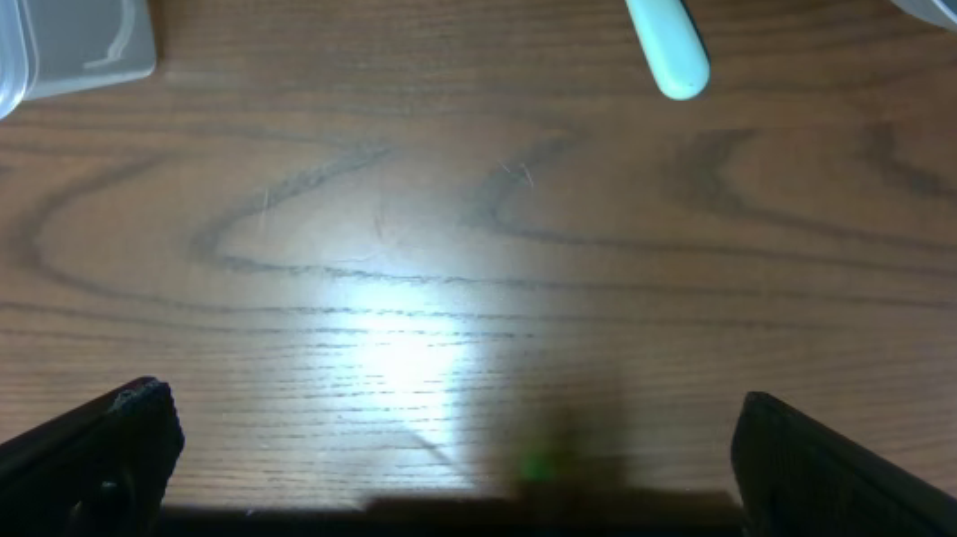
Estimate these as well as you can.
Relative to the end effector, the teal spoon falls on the right.
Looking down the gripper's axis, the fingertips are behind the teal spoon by 17.6 centimetres.
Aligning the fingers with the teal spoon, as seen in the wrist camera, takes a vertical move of 4.3 centimetres up.
